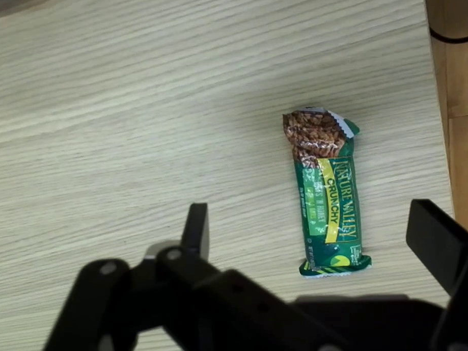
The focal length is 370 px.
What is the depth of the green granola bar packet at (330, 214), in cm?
28.2
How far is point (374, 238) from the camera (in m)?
0.296
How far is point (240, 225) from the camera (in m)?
0.306
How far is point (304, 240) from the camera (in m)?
0.303
